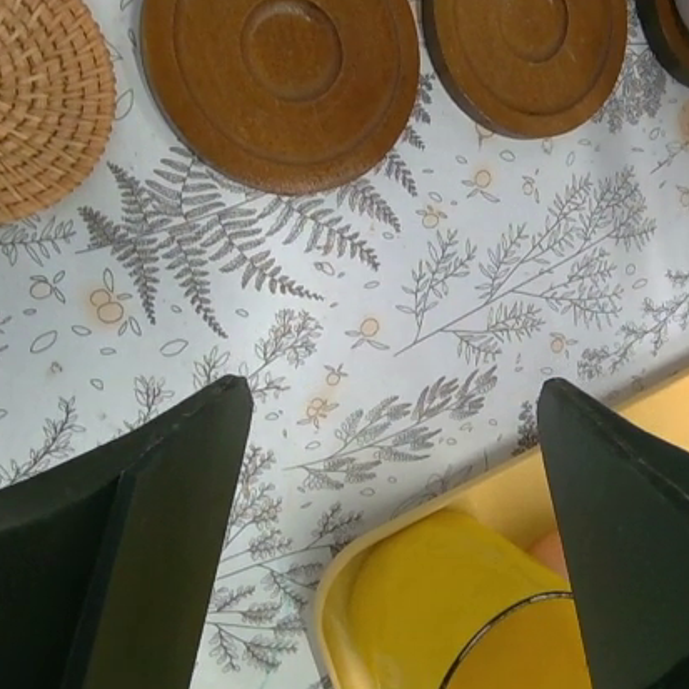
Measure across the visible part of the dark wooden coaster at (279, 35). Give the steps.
Physical size ≈ 10.7 cm
Opposite edges: (144, 45), (417, 45)
Apparent size = 417 − 144 = 273 px
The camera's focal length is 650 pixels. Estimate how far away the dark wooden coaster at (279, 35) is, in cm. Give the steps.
Distance from the camera = focal length × physical size ÷ apparent size = 650 × 10.7 ÷ 273 = 25.5 cm
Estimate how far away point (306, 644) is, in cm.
29.5
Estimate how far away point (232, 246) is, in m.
0.26
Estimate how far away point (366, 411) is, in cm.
29.3
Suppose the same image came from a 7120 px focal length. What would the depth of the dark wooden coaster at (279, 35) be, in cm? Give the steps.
Distance from the camera = focal length × physical size ÷ apparent size = 7120 × 10.7 ÷ 273 = 279.1 cm
